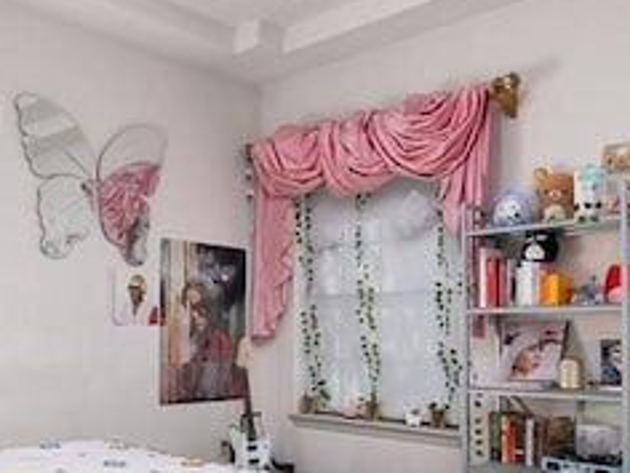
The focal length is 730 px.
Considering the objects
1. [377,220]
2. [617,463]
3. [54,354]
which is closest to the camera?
[617,463]

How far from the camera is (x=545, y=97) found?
146 inches

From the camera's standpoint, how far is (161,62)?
4475 mm

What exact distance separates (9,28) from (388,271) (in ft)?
7.77

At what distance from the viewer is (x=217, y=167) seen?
15.4ft

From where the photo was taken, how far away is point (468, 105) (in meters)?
3.80

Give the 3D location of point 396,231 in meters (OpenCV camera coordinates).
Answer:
(0.48, -0.01, 4.32)

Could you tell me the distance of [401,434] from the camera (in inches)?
161

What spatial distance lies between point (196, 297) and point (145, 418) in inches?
31.2

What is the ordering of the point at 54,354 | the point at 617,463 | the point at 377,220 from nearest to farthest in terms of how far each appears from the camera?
the point at 617,463, the point at 54,354, the point at 377,220

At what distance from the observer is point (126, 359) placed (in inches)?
160

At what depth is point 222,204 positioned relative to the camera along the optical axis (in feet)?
15.4

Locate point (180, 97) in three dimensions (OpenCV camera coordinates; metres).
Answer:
(-0.81, -0.80, 4.55)

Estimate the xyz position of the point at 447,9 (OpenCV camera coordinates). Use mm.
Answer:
(674, -1126, 3918)

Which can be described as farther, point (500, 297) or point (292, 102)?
point (292, 102)

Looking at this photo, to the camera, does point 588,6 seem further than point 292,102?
No

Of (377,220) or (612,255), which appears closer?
(612,255)

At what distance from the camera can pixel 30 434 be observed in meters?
3.60

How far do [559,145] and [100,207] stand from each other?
2409mm

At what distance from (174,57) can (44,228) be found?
4.47 feet

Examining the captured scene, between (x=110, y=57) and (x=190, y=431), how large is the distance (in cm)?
219

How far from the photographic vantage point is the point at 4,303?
11.8 feet

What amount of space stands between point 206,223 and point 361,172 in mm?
1045
